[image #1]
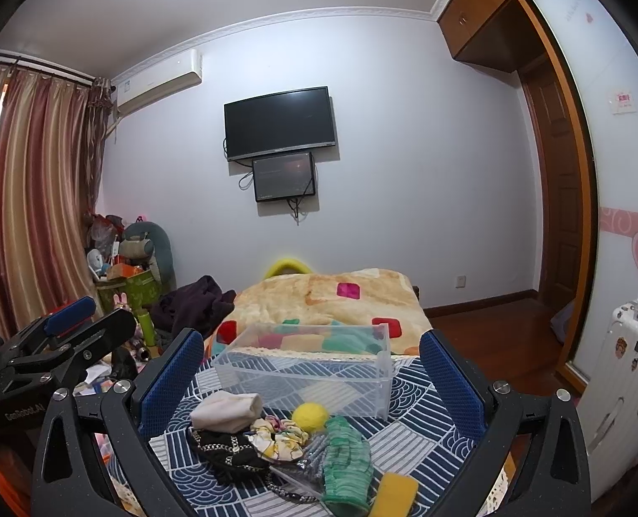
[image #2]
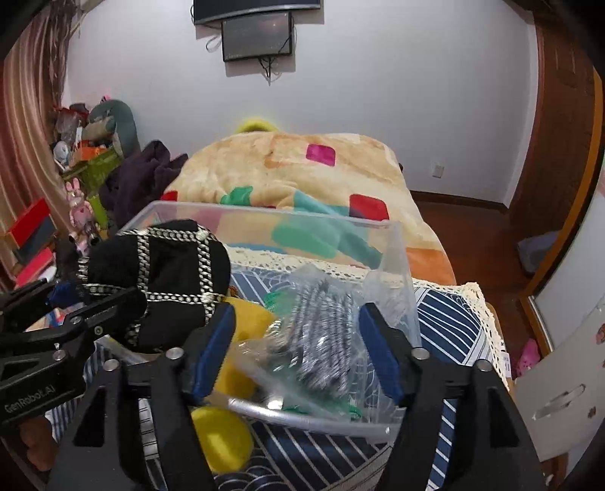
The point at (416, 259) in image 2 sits 37 centimetres from the camera.
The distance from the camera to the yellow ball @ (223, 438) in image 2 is 9 centimetres.
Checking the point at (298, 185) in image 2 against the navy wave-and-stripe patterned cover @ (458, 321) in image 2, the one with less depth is the navy wave-and-stripe patterned cover @ (458, 321) in image 2.
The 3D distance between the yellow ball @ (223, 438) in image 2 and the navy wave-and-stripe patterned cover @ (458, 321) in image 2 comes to 21 centimetres.
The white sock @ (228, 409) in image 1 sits 25 centimetres from the camera.
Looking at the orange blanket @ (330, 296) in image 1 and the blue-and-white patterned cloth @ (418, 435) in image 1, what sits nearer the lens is the blue-and-white patterned cloth.
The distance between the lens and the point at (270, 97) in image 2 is 116 centimetres.
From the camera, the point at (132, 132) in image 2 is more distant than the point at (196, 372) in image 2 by 110 centimetres.
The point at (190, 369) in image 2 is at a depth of 7 centimetres.
